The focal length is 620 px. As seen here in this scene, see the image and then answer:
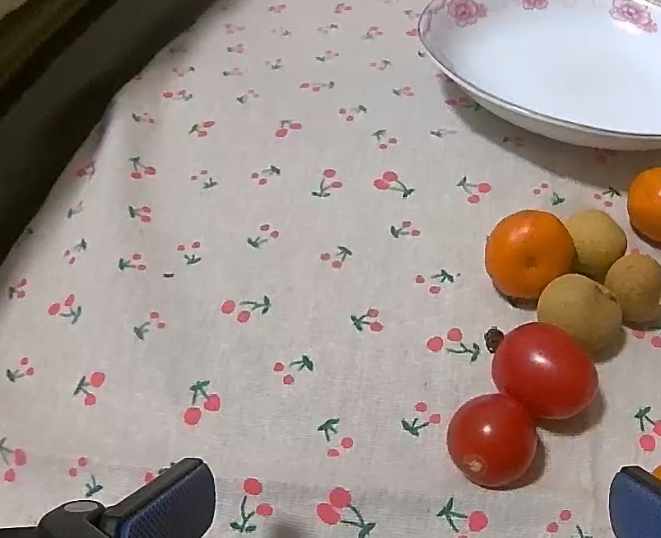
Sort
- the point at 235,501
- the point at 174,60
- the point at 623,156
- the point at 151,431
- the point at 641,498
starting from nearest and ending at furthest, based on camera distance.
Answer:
the point at 641,498 → the point at 235,501 → the point at 151,431 → the point at 623,156 → the point at 174,60

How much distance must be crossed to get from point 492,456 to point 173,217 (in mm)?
178

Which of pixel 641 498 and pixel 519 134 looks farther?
pixel 519 134

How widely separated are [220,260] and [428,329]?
0.09m

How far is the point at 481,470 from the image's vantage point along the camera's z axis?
172 mm

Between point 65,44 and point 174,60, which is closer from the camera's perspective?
point 65,44

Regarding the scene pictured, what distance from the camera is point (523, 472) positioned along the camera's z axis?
0.574 feet

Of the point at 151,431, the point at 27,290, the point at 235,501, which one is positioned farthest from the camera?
the point at 27,290

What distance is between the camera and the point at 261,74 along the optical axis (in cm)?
34.9

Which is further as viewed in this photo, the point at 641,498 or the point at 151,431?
the point at 151,431

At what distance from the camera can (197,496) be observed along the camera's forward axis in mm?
129

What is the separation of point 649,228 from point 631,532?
0.16m

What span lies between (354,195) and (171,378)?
0.12 metres

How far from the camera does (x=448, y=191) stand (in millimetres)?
272

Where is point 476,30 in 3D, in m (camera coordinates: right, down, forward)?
(0.083, -0.146, 0.346)

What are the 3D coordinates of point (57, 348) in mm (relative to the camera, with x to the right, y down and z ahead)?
(-112, 30, 233)

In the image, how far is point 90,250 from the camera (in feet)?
0.85

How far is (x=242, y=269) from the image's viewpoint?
252 millimetres

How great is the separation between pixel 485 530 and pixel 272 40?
320 mm

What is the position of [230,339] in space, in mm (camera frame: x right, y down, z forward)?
(-38, 26, 230)

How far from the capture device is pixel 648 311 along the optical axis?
8.13 inches

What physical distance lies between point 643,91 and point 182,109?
0.26 m

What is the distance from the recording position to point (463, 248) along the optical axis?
0.25m
